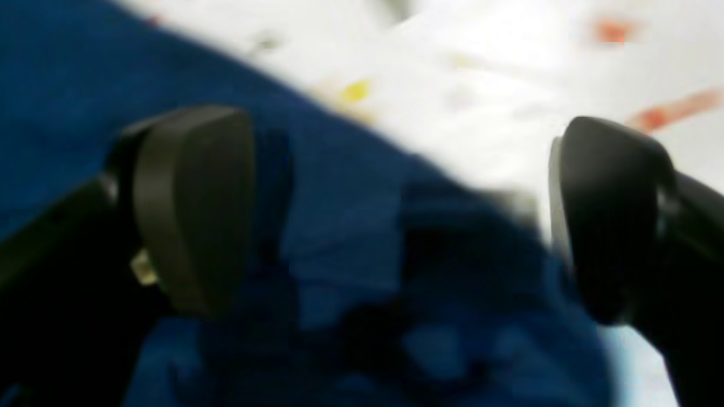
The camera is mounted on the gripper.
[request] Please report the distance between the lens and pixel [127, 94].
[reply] About 5 inches
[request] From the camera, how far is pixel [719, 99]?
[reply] About 5 inches
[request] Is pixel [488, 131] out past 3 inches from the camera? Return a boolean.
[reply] True
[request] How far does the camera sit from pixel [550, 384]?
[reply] About 4 inches
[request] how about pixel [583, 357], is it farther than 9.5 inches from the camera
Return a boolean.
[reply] False
